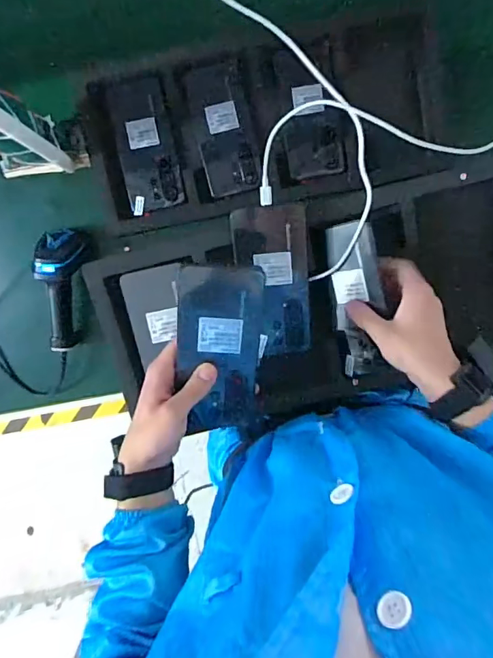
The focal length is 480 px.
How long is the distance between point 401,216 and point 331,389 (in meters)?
0.208

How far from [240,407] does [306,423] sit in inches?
2.81

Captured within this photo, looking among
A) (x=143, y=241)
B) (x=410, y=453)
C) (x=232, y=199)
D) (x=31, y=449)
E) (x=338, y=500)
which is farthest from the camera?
(x=31, y=449)

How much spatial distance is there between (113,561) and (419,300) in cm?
38.3

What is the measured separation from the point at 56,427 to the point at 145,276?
1.167 metres

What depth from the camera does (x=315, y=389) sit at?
55.9 centimetres

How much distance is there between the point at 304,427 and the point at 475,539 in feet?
0.667

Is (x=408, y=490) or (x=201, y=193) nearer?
(x=408, y=490)

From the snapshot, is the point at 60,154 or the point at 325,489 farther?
the point at 60,154

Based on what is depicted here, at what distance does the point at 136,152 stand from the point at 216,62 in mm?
162

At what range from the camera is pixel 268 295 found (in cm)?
54.0

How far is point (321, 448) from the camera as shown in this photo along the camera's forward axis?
43.8cm

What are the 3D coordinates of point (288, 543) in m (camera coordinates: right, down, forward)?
(0.030, 0.152, 0.340)

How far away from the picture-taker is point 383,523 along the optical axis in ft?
1.096

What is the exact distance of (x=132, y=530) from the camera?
0.429 m

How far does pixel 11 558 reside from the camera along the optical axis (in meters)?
1.596

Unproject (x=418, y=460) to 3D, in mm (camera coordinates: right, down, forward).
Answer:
(145, 111, 405)

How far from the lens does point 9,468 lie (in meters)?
1.557

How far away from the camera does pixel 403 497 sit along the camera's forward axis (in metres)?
0.361

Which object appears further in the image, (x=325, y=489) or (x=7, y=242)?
(x=7, y=242)

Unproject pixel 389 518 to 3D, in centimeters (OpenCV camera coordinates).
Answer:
(10.1, 13.3, 33.9)

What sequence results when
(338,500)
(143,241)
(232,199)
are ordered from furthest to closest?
(232,199) → (143,241) → (338,500)

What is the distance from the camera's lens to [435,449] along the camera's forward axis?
1.385 feet
